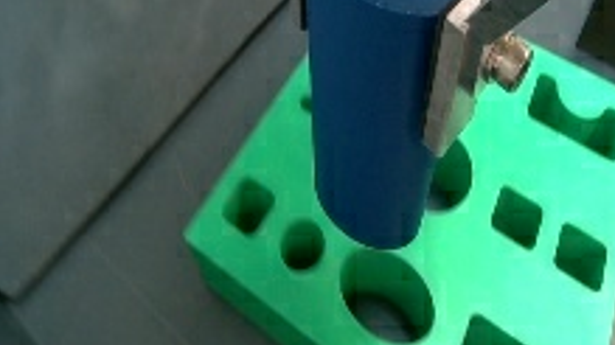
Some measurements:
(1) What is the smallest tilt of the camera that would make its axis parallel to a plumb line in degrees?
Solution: 34
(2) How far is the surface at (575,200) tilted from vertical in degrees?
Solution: 89
